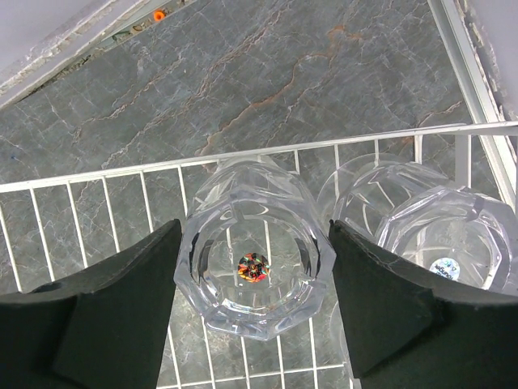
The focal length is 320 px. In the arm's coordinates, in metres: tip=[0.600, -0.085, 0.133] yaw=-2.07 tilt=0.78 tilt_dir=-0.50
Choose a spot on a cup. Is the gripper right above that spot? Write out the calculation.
Cup: at (255, 271)
Where the gripper would land: (255, 200)
Error right in the image ≈ 0.001 m
Error up in the image ≈ -0.014 m
Image right, in the arm's axes = (cos(yaw), sin(yaw)) = (cos(-2.07), sin(-2.07)) = (-0.479, -0.878)
Image up, in the arm's axes = (-sin(yaw), cos(yaw)) = (0.878, -0.479)
Move = error right * image right + error up * image up = 0.001 * (-0.479, -0.878) + (-0.014) * (0.878, -0.479) = (-0.013, 0.006) m
Goal = tip + move = (0.600, -0.085) + (-0.013, 0.006) = (0.587, -0.079) m
Length of the move = sqrt((-0.013)^2 + 0.006^2) = 0.014 m
Lined up (within 0.02 m)? 0.014 < 0.02, so yes
